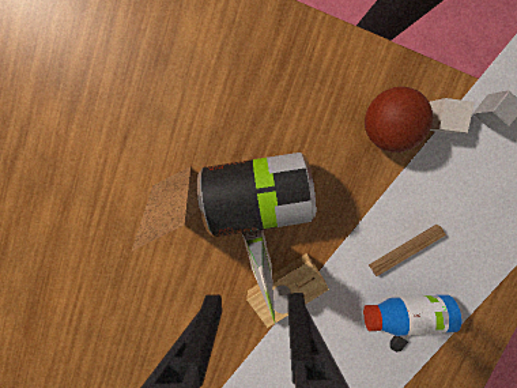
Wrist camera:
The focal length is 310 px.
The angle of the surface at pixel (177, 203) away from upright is 21 deg.
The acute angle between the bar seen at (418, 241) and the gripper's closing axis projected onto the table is 31 deg.
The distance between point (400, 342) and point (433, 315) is 0.07 m.
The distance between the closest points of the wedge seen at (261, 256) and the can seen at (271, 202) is 0.01 m.
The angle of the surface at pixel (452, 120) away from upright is 90 deg.
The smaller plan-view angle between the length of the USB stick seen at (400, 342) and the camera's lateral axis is 58 deg.
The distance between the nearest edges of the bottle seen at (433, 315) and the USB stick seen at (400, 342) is 0.01 m.
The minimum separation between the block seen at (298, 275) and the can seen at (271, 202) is 0.05 m.
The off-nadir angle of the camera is 10 deg.
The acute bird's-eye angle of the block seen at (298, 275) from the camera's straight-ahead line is 52 deg.
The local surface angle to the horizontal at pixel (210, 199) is 14 deg.
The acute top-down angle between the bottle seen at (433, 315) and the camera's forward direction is 83 deg.
